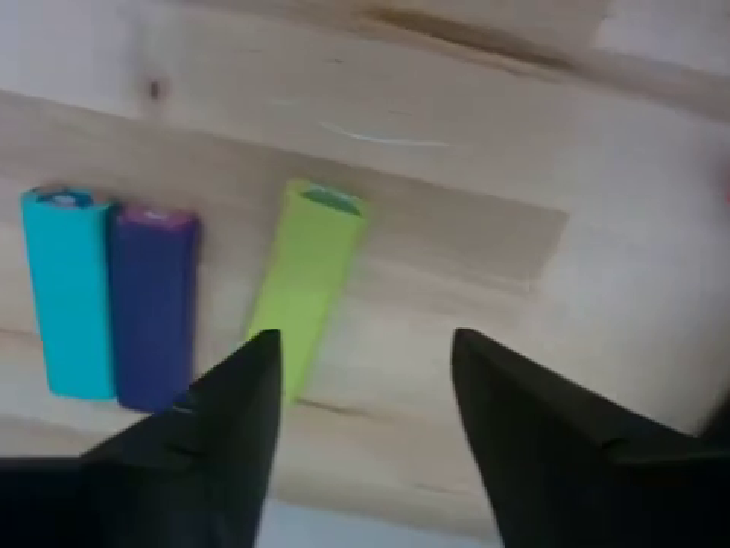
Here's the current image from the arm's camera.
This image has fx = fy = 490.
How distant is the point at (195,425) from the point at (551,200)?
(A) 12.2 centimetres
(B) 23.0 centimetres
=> A
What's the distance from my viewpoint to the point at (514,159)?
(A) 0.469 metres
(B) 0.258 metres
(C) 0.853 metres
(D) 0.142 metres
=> D
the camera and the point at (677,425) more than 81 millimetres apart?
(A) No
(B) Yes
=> B
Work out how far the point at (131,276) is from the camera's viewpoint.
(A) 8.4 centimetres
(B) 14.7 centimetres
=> B
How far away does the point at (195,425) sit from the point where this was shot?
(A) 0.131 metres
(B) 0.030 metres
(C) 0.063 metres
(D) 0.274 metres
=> C
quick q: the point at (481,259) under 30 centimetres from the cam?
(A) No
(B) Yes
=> B
